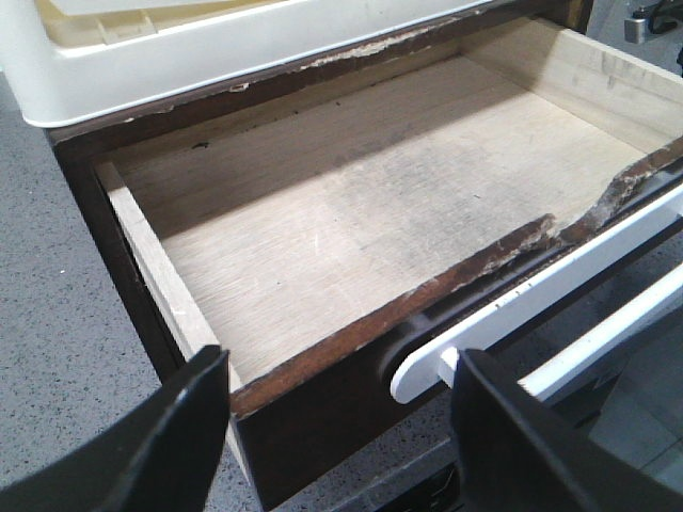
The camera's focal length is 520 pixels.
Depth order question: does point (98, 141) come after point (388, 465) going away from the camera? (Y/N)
N

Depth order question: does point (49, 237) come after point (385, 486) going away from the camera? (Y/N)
Y

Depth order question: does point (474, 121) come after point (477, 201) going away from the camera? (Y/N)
Y

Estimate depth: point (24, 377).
375 mm

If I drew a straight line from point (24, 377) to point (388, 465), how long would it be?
262 mm

